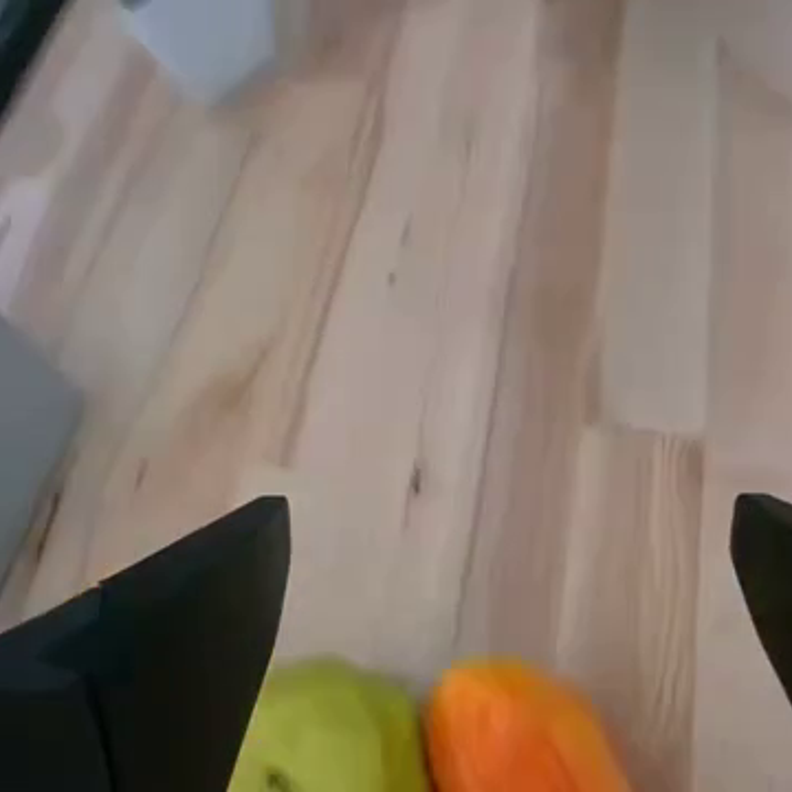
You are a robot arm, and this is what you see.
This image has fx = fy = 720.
Would shifting the gripper slightly rightward, as seen by the camera, bring it nearer to the green fruit located at 324,727?
=> no
Suppose the green fruit located at 324,727 stays put and the orange fruit located at 515,727 is blown toward it. Would the orange fruit located at 515,727 drift to the right in the photo?
=> no
